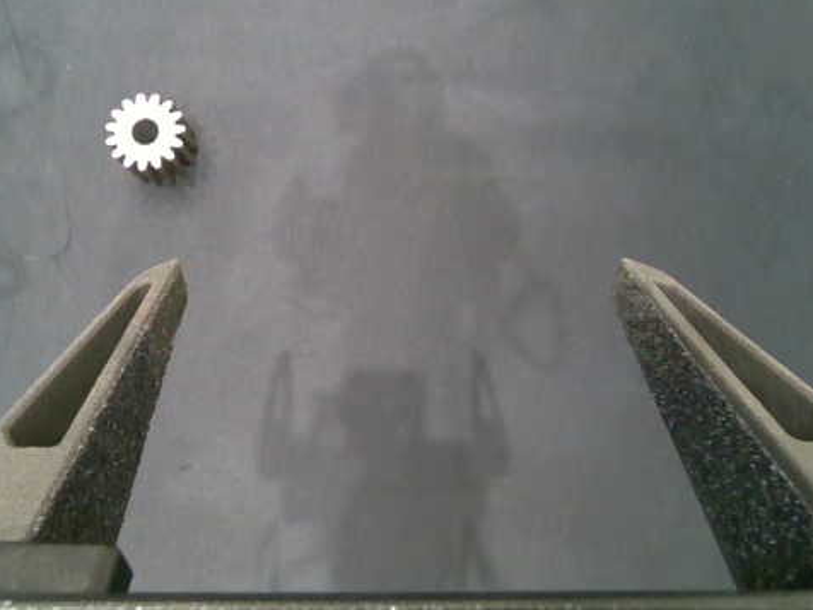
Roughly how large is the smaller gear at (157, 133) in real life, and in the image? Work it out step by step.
True size ≈ 4.0 cm
Opposite edges: (125, 165), (180, 111)
Size in the image = √((180 - 125)² + (165 - 111)²) = 77 px
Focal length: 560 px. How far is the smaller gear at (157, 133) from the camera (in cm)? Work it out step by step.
Distance from the camera = focal length × true size / size in the image = 560 × 4.0 / 77 = 29.1 cm
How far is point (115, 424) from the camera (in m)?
0.09
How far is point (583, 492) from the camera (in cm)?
29.2
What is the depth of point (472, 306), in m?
0.30
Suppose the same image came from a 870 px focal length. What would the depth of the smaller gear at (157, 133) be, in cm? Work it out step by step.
Distance from the camera = focal length × true size / size in the image = 870 × 4.0 / 77 = 45.2 cm
